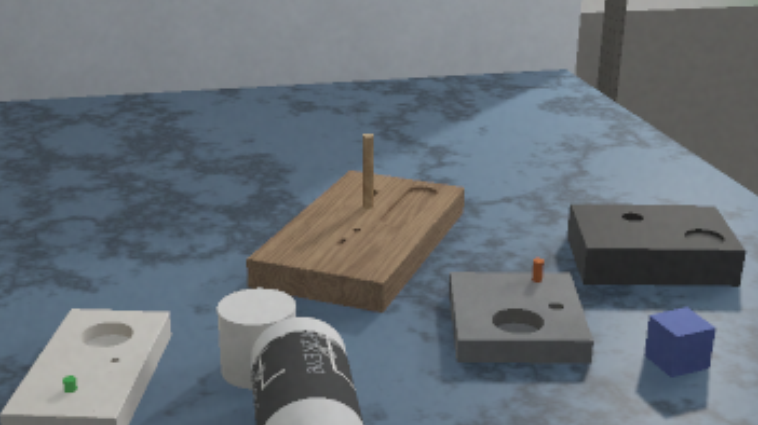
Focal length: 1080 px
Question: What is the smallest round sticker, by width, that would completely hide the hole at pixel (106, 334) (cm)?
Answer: 2.9

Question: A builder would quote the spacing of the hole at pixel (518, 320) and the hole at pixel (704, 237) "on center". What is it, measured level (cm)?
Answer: 17.1

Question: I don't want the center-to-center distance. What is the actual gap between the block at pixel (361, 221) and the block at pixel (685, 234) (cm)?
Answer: 8.5

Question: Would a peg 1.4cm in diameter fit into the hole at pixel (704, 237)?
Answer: yep

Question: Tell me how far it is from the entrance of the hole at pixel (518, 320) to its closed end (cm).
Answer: 1.0

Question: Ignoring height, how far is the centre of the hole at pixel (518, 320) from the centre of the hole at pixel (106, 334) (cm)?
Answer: 23.9

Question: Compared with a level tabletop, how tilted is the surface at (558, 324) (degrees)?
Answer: 0

